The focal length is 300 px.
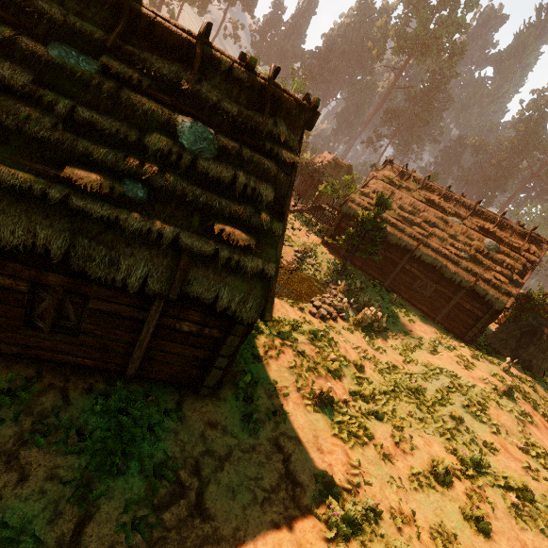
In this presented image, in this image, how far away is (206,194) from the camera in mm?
6672

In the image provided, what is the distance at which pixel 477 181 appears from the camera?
68.6 m

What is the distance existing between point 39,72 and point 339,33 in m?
94.5

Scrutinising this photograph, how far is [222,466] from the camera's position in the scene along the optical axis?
22.8ft

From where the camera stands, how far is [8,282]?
230 inches

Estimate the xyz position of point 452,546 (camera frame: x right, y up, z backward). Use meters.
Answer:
(3.76, -5.75, -6.65)

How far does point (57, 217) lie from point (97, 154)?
145 centimetres

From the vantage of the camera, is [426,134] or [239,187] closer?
[239,187]

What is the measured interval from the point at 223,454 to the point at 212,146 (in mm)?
7213

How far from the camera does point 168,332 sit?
23.8ft

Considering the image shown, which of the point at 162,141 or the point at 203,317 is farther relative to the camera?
the point at 203,317

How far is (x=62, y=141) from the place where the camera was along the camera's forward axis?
553 cm

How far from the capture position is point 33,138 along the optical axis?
17.7 ft

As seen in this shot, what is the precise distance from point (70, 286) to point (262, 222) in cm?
435

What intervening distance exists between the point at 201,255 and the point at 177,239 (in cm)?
59

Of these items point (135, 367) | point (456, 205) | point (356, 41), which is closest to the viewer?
point (135, 367)

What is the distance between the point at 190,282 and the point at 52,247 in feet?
8.23

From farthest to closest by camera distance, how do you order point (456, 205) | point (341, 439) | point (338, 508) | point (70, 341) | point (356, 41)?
point (356, 41), point (456, 205), point (341, 439), point (70, 341), point (338, 508)

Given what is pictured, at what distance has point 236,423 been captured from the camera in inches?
317

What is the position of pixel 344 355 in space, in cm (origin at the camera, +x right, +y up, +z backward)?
(303, -348, -1321)

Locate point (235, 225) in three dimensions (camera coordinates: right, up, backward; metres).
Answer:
(-0.90, 1.11, -6.89)

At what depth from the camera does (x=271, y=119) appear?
26.2ft

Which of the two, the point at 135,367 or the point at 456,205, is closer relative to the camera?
the point at 135,367
